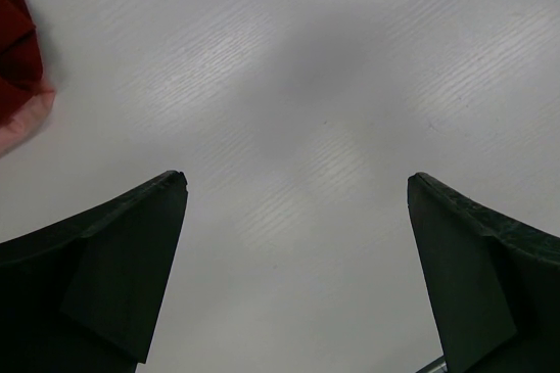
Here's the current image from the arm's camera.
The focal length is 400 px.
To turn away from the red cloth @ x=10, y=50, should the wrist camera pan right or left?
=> right
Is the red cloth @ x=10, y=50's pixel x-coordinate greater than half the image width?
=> no
